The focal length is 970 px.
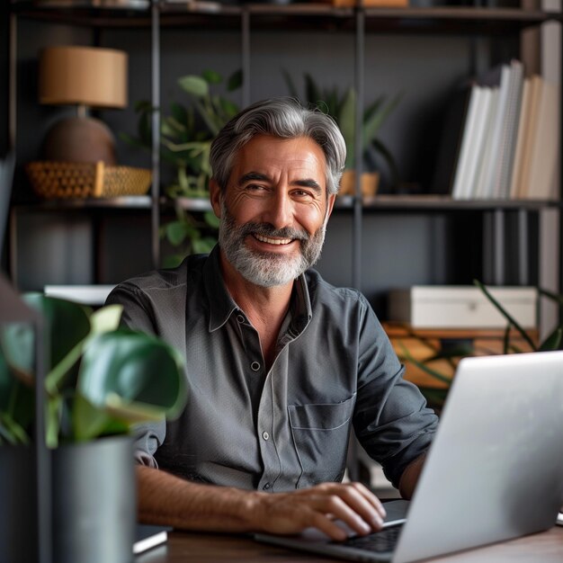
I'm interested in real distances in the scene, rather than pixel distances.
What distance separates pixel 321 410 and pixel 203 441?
24 cm

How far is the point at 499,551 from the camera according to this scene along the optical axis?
3.89 ft

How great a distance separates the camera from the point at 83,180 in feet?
9.69

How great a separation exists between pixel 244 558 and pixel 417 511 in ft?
0.69

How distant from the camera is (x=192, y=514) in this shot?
124 centimetres

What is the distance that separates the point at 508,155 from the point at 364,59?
24.9 inches

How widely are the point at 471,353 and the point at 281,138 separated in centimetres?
105

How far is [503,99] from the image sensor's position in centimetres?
309

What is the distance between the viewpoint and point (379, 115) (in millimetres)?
3148

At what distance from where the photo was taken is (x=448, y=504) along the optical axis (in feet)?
3.61

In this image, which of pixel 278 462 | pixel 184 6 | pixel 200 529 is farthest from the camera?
pixel 184 6

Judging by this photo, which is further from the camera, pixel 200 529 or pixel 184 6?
pixel 184 6

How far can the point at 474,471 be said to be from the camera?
1108 mm

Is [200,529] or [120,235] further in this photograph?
[120,235]

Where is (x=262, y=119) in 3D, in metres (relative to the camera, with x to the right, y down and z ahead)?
(-0.04, -0.32, 1.94)

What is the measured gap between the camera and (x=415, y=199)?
10.1 feet

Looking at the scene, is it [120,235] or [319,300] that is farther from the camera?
[120,235]

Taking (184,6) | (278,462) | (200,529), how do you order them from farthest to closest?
(184,6), (278,462), (200,529)

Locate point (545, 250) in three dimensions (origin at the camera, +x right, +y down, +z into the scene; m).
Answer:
(0.91, -0.11, 3.36)

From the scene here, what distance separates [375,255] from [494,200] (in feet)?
1.63

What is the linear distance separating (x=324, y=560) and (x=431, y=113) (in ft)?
8.24

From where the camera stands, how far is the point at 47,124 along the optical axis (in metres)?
3.27

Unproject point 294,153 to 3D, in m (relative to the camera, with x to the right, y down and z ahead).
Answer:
(0.03, -0.26, 1.95)
